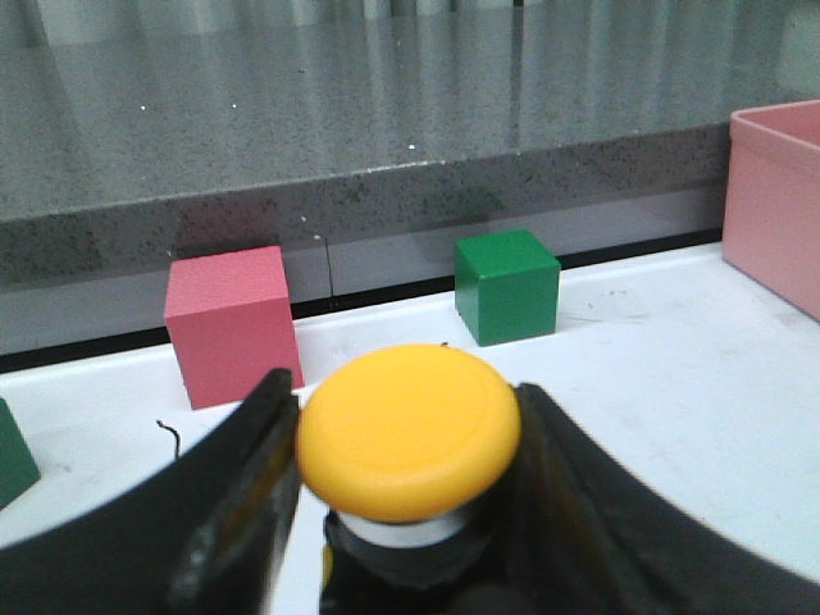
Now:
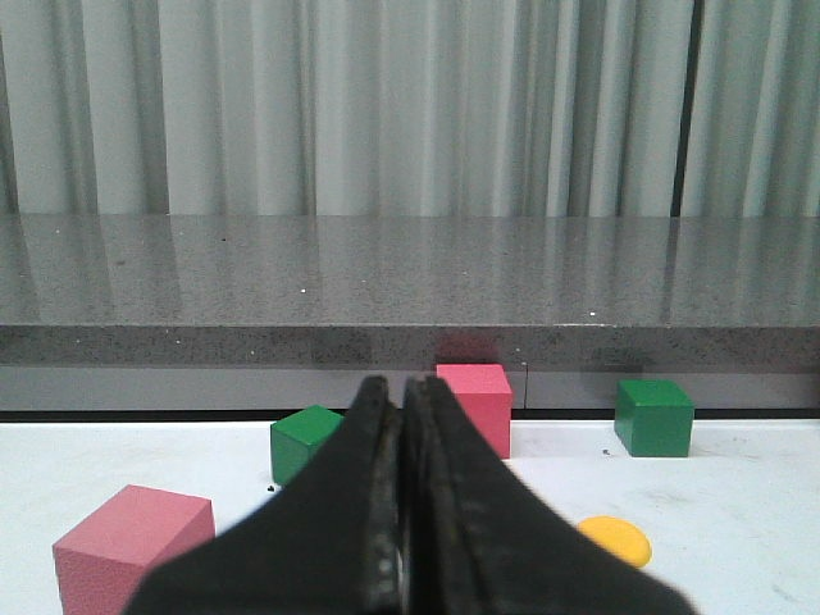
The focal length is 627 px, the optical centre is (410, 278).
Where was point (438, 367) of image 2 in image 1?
[176, 265]
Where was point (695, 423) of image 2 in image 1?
[563, 277]
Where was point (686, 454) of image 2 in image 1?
[552, 329]
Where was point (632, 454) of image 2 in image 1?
[480, 343]
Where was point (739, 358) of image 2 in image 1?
[613, 181]
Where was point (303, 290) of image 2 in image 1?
out of view
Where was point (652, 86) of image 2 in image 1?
out of view
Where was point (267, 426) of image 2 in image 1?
out of view
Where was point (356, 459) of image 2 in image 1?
on the gripper
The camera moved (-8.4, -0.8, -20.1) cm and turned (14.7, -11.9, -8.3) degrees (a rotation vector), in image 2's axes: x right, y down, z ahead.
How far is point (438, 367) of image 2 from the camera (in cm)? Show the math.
In image 1: (176, 265)
Lens distortion: small
Corrected for the turn = (176, 265) rotated by (-14.7, 11.9, 8.3) degrees = (305, 401)
Disparity in x = 305 - 438 = -133 px
Pixels from centre = 305 - 410 = -105 px
Depth = (focal length * move right - pixels from centre * move ahead) / disparity = (627 * (-8.4) - (-105) * (-20.1)) / (-133) = (-5266.8 - 2110.5) / (-133) = -7377.3 / (-133) = 55.5 cm
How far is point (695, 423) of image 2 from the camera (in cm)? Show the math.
In image 1: (563, 277)
Lens distortion: small
Corrected for the turn = (563, 277) rotated by (-14.7, 11.9, 8.3) degrees = (706, 484)
Disparity in y = 484 - 423 = 61 px
Pixels from centre = 484 - 278 = 206 px
Depth = (focal length * move down - pixels from centre * move ahead) / disparity = (627 * (-0.8) - 206 * (-20.1)) / 61 = (-501.6 - (-4140.6)) / 61 = 3639 / 61 = 59.7 cm
